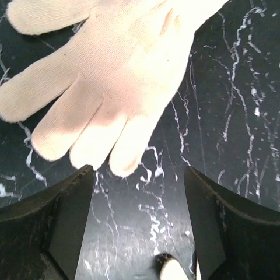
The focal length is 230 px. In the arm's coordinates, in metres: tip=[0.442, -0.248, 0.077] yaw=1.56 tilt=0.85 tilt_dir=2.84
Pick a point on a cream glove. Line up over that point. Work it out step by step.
Cream glove: pixel (104, 76)
Spot straight below the gripper: (119, 159)
Offset right in the image ~ -0.014 m
Offset up in the image ~ 0.070 m
Image right, in the arm's axes = (cos(yaw), sin(yaw)) = (cos(1.56), sin(1.56)) = (0.011, 1.000)
Image up, in the arm's axes = (-sin(yaw), cos(yaw)) = (-1.000, 0.011)
Move = offset right * image right + offset up * image up = -0.014 * (0.011, 1.000) + 0.070 * (-1.000, 0.011) = (-0.070, -0.013) m
New position = tip + move = (0.442, -0.248) + (-0.070, -0.013) = (0.372, -0.261) m
Distance to move = sqrt((-0.070)**2 + (-0.013)**2) = 0.071 m
Lined up before moving (within 0.02 m)? 0.071 >= 0.02, so no
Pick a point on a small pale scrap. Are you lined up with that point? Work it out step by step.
Small pale scrap: pixel (170, 270)
Spot straight below the gripper: (119, 159)
Offset right in the image ~ 0.050 m
Offset up in the image ~ -0.113 m
Image right, in the arm's axes = (cos(yaw), sin(yaw)) = (cos(1.56), sin(1.56)) = (0.011, 1.000)
Image up, in the arm's axes = (-sin(yaw), cos(yaw)) = (-1.000, 0.011)
Move = offset right * image right + offset up * image up = 0.050 * (0.011, 1.000) + (-0.113) * (-1.000, 0.011) = (0.114, 0.049) m
New position = tip + move = (0.442, -0.248) + (0.114, 0.049) = (0.556, -0.199) m
Distance to move = sqrt(0.114**2 + 0.049**2) = 0.124 m
Lined up (within 0.02 m)? 0.124 >= 0.02, so no
